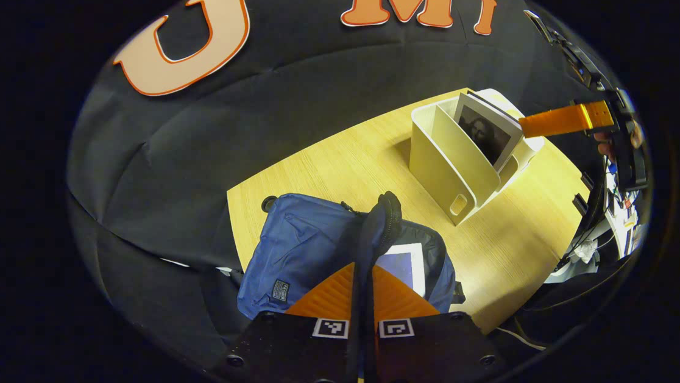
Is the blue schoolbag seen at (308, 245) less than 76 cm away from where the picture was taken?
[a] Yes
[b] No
[a]
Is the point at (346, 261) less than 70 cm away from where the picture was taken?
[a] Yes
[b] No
[a]
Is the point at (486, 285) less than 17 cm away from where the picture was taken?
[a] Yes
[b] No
[b]
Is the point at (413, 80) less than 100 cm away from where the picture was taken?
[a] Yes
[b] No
[a]
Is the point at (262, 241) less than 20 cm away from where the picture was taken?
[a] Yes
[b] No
[b]
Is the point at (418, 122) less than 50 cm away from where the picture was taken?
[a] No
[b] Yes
[b]
